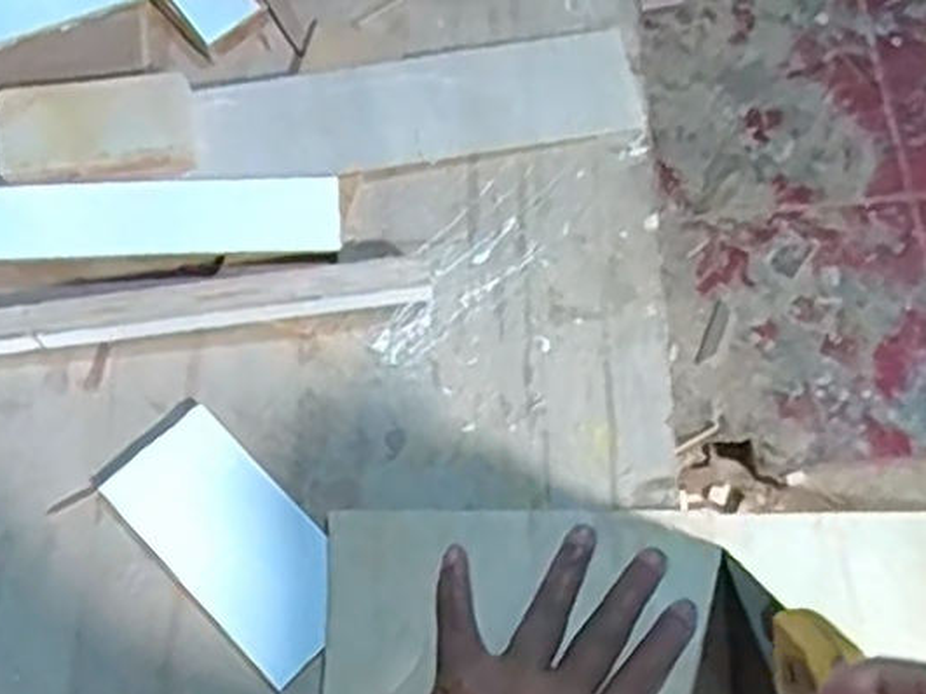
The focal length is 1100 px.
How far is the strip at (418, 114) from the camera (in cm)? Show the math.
Opposite edges: (197, 146), (636, 79)
Real size ~ 24.6 cm
Apparent size = sqrt((636 - 197)**2 + (146 - 79)**2) = 444 px
Distance from the camera = focal length * real size / apparent size = 1100 * 24.6 / 444 = 60.9 cm
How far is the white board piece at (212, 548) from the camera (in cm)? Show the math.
Opposite edges: (142, 447), (323, 650)
Real size ~ 13.2 cm
Apparent size = sqrt((323 - 142)**2 + (650 - 447)**2) = 272 px
Distance from the camera = focal length * real size / apparent size = 1100 * 13.2 / 272 = 53.4 cm
